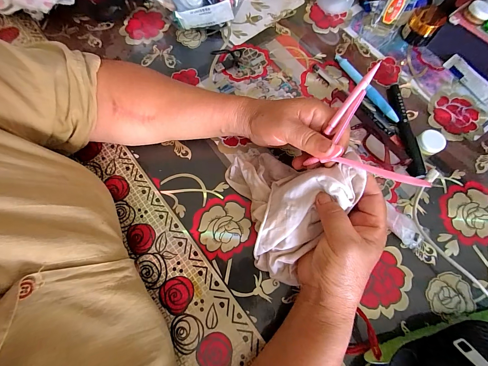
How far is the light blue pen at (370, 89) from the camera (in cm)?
34.0
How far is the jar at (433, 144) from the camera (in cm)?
30.9
